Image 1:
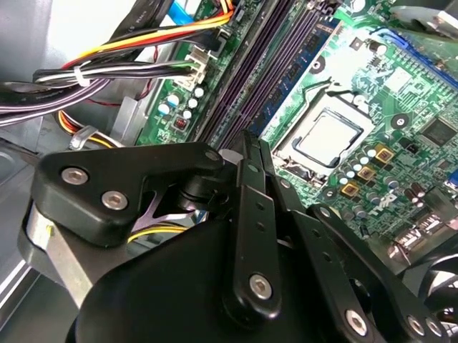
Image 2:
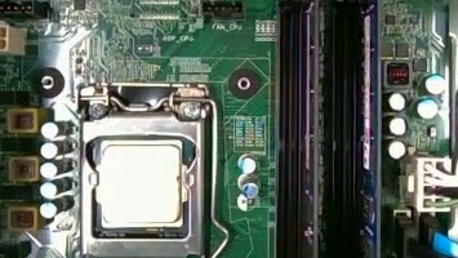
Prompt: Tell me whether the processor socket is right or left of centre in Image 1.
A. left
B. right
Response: B.

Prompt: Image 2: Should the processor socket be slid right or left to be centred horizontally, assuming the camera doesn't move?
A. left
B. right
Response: B.

